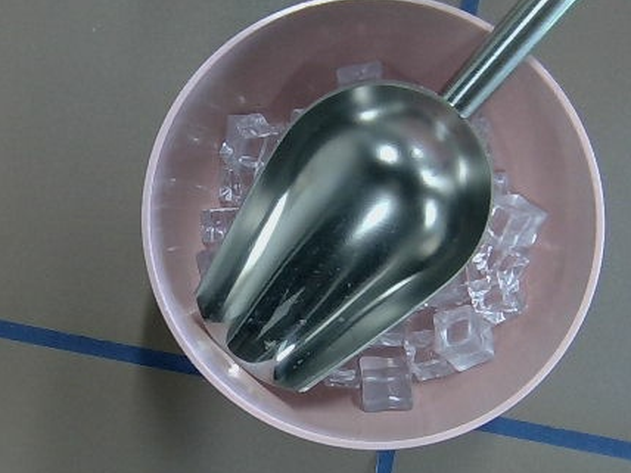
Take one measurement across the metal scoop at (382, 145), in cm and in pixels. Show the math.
Real span ~ 9.0 cm
Opposite edges: (317, 102), (488, 216)
Apparent span = sqrt((488 - 317)**2 + (216 - 102)**2) = 206 px
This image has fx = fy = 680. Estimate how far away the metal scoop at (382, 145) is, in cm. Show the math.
Distance = focal length * real span / apparent span = 680 * 9.0 / 206 = 29.7 cm
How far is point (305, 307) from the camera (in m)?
0.319
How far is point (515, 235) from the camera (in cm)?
33.7
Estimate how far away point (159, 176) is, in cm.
30.5
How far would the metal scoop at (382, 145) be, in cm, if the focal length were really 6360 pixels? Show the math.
Distance = focal length * real span / apparent span = 6360 * 9.0 / 206 = 277.9 cm
